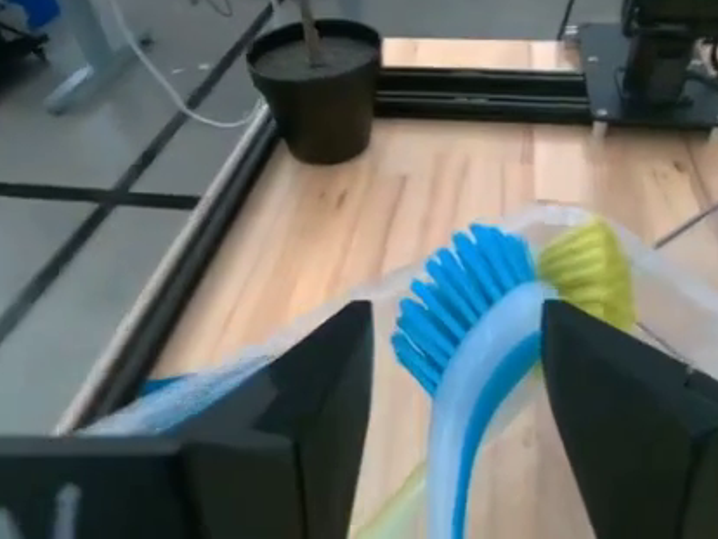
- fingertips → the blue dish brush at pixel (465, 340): 3.3 inches.
